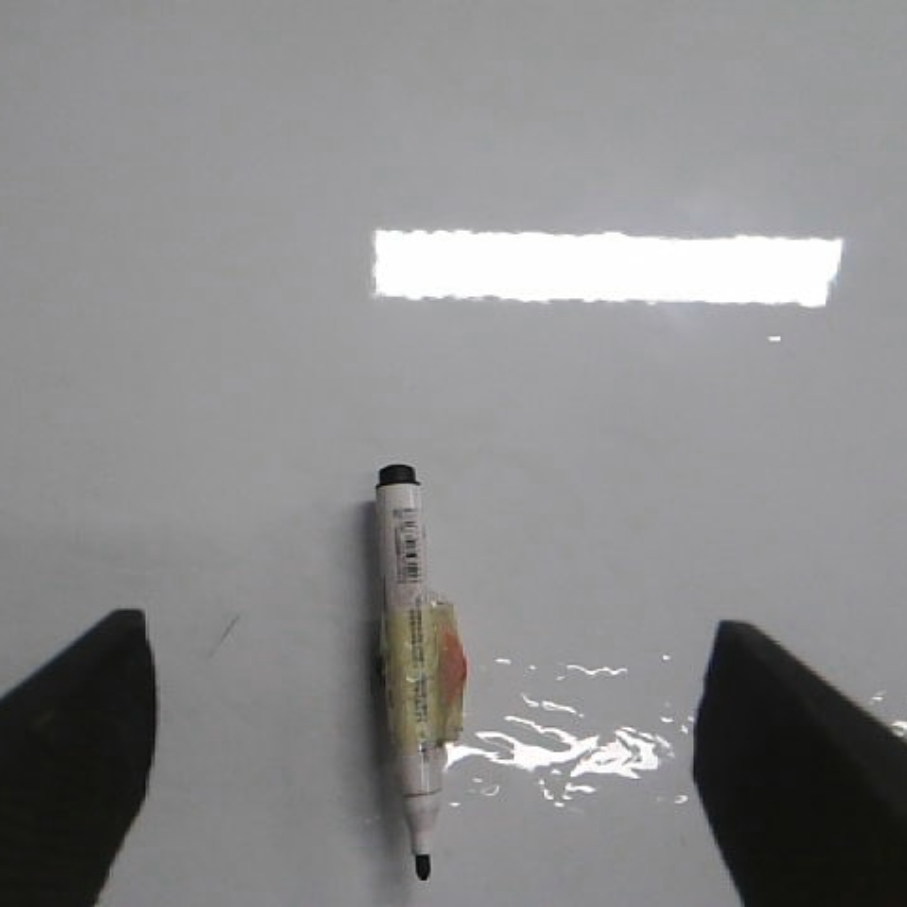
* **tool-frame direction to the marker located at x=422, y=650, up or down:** down
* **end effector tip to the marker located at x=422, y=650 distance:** 19.4 centimeters
